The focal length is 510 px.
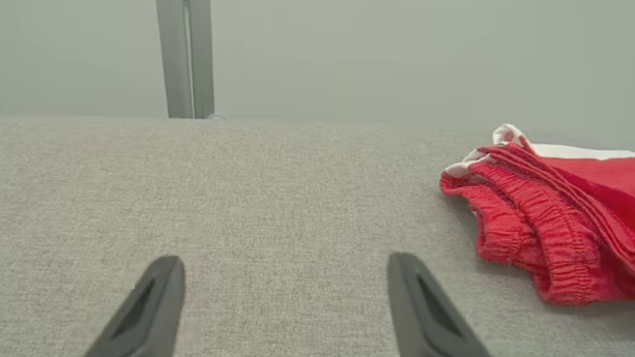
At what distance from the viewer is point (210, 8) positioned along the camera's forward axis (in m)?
0.684

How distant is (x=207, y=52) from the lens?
0.706 m

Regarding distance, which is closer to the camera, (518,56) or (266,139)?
(266,139)

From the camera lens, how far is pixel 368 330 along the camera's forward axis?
0.789 ft

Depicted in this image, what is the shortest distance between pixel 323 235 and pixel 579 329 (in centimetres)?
14.0

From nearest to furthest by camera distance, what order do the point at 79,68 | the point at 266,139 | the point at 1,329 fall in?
the point at 1,329, the point at 266,139, the point at 79,68

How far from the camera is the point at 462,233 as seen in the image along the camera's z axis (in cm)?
32.2

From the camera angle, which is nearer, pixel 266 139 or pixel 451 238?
pixel 451 238

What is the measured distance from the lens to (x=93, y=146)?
0.375 meters

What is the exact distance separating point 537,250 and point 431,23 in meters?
0.499

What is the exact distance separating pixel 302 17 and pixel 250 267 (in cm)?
50.3

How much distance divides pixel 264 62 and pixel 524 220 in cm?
50.5

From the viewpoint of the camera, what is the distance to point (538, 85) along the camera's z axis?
30.01 inches

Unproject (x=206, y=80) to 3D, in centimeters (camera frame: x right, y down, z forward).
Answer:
(-15.6, -13.7, 72.1)

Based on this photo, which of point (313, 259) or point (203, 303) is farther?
point (313, 259)

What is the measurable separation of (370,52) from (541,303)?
1.672 ft

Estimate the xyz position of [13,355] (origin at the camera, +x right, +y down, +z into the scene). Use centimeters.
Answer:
(-13.1, 7.6, 20.2)

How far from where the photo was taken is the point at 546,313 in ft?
0.882

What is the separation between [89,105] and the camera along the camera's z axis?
28.11 inches

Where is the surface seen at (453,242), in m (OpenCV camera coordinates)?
(0.080, 0.039, 0.311)

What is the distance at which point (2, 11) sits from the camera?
2.147 feet

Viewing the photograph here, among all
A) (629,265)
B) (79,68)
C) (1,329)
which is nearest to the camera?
(1,329)

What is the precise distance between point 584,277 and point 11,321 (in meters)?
0.277
